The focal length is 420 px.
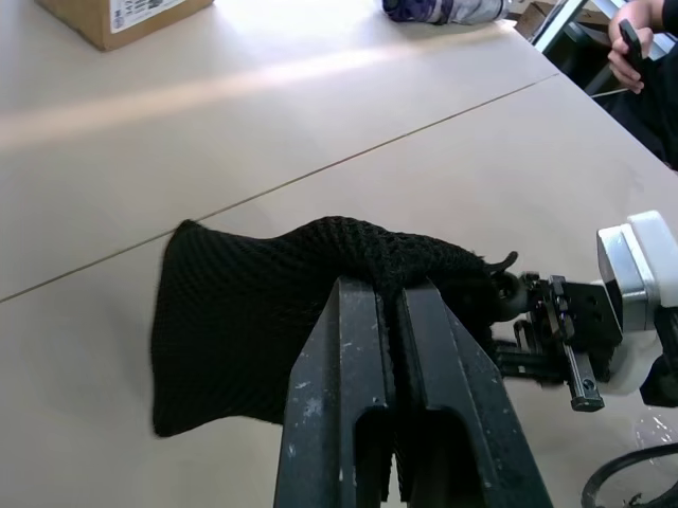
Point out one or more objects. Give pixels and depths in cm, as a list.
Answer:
- black drawstring pouch [266, 308]: 11.2 cm

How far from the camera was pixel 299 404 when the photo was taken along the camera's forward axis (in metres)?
0.060

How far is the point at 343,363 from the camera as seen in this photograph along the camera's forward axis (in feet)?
0.209

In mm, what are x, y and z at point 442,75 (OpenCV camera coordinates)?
(113, -200, 460)

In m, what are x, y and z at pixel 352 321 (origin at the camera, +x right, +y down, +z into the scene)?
(0.002, 0.011, 0.071)

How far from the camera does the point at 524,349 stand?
0.203 m

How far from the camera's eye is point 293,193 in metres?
0.293

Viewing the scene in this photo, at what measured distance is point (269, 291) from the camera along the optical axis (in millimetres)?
110

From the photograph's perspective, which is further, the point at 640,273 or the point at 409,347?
the point at 640,273

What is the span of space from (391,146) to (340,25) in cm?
17.2

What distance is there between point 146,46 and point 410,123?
0.230 metres

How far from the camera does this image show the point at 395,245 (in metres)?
0.089

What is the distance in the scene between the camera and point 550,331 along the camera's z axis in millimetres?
198

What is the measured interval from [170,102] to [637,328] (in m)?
0.311

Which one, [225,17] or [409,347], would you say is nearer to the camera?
[409,347]

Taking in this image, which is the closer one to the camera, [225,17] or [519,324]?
[519,324]

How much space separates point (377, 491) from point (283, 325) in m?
0.055

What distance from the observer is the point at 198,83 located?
31.7cm
